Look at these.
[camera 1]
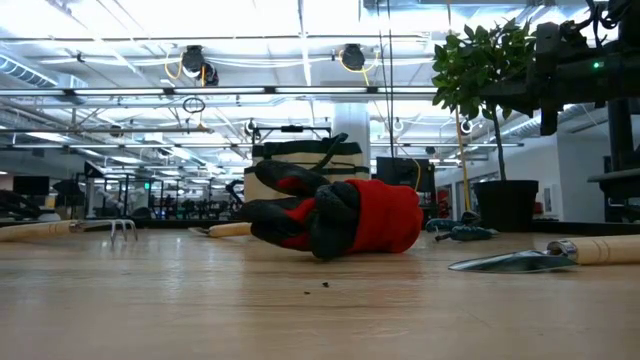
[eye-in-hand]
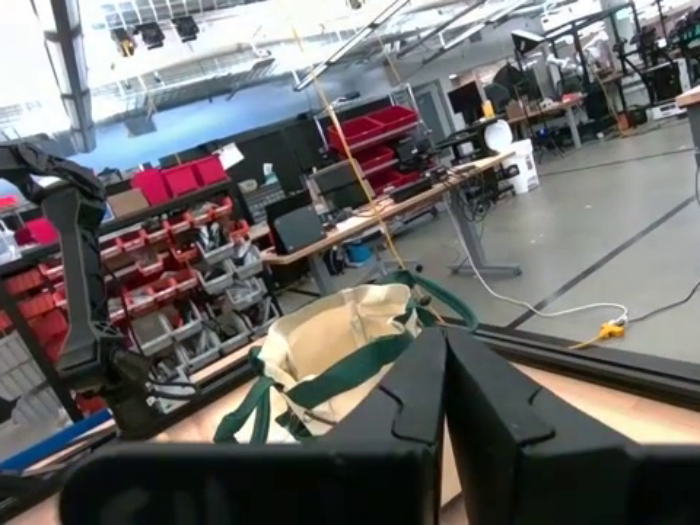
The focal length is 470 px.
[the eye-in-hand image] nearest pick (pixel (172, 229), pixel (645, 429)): pixel (645, 429)
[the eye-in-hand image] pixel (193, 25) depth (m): 4.44
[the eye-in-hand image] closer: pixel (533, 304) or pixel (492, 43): pixel (533, 304)
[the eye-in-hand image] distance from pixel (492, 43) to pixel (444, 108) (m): 1.06
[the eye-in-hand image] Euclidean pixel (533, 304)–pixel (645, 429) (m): 2.43
